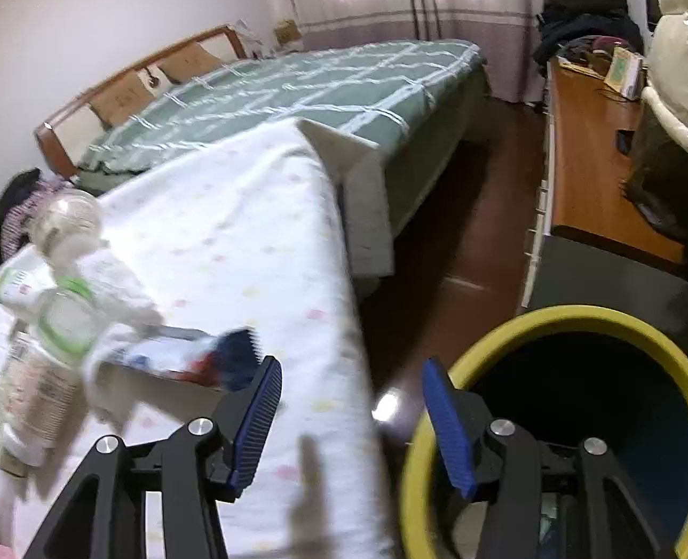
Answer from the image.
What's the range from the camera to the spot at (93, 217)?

10.4 in

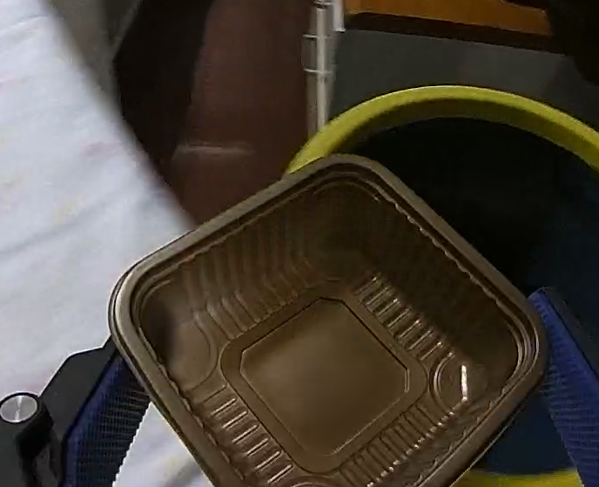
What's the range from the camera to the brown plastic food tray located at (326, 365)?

4.9 in

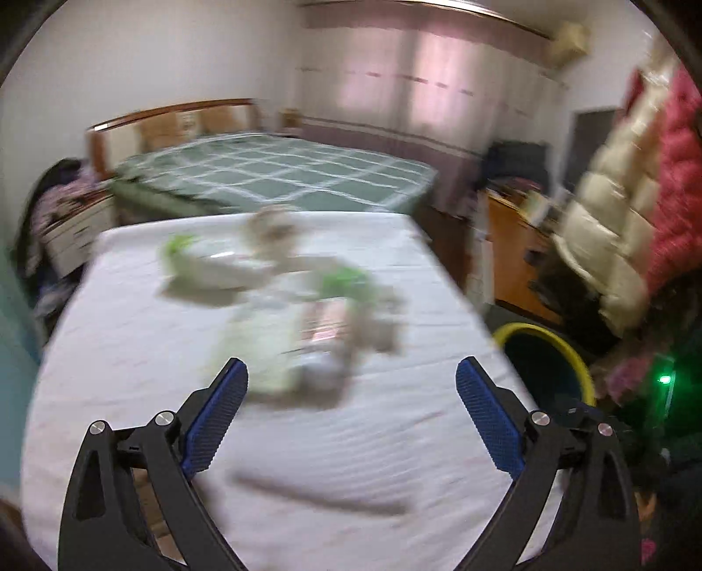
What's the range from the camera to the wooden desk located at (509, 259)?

36.8 in

